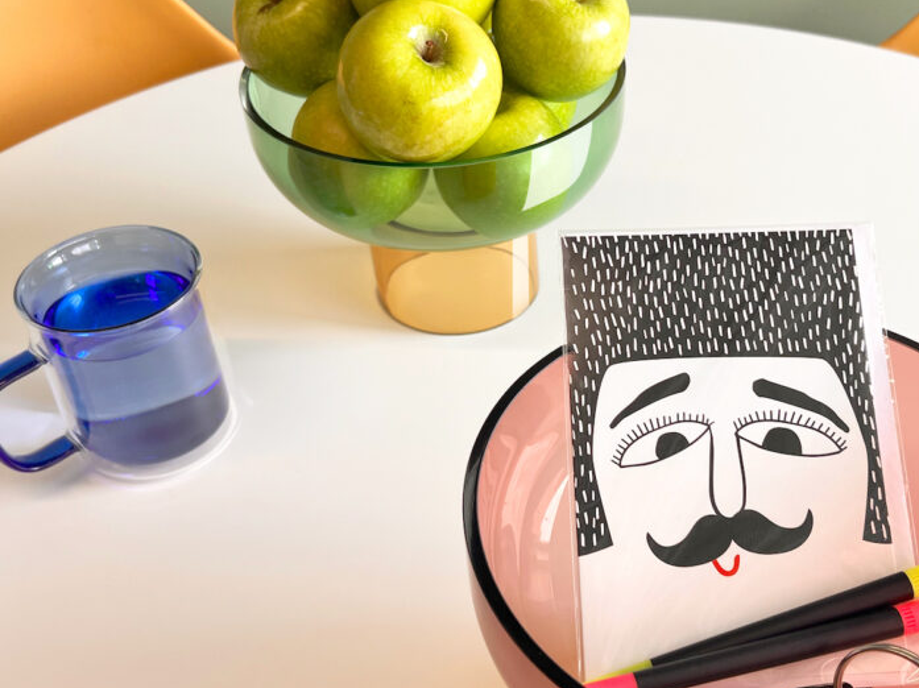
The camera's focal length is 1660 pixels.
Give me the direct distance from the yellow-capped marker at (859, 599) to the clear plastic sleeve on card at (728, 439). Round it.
3 inches

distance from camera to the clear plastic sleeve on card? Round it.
23 inches

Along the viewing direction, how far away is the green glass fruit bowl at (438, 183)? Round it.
28 inches

